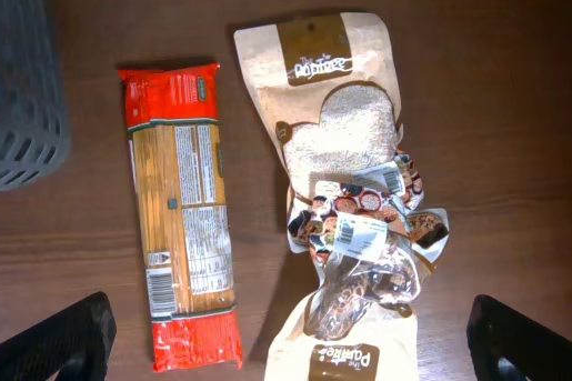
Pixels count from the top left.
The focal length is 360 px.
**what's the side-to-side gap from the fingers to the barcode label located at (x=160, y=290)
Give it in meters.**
Left by 0.122 m

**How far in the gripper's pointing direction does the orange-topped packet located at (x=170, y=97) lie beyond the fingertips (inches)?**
10.6 in

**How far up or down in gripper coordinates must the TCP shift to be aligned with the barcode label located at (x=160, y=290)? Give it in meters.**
Down by 0.158 m

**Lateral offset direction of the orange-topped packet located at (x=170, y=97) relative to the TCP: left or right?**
Left

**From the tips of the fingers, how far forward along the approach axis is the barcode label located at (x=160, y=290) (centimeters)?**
18.6 cm

